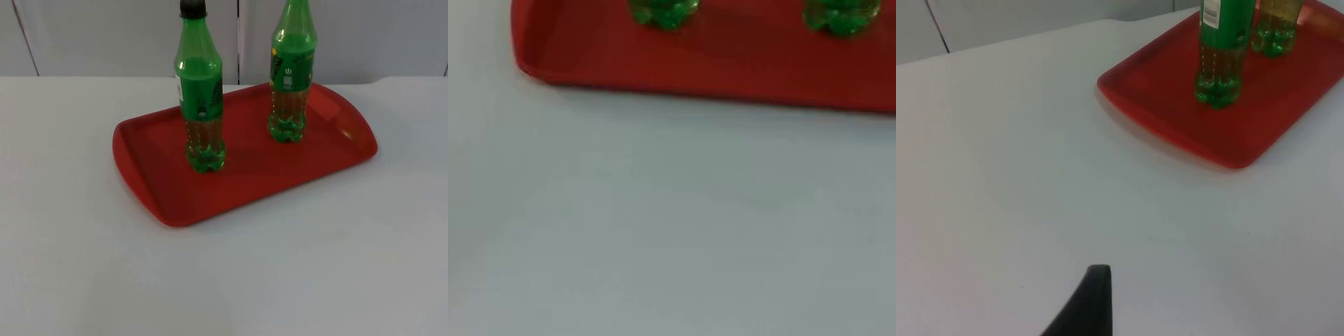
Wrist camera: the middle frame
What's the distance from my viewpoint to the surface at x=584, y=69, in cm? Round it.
Maybe 61 centimeters.

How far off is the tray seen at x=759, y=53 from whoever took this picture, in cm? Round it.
63 centimeters.

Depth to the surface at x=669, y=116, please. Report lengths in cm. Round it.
About 58 centimeters.

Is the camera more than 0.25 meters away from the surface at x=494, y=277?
yes

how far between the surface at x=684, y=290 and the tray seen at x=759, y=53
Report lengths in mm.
It's about 236 millimeters.

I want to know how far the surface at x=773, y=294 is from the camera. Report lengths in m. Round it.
The depth is 0.47 meters.

